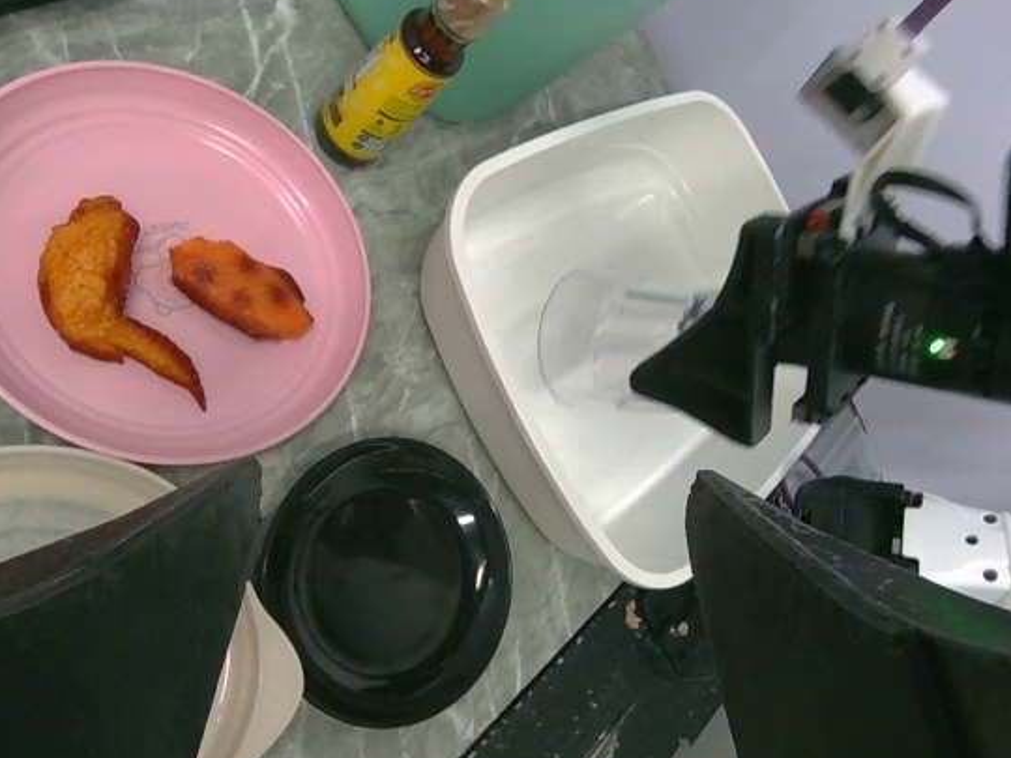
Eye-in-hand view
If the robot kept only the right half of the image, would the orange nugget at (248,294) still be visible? no
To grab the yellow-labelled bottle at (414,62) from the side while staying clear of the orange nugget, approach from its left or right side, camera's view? right
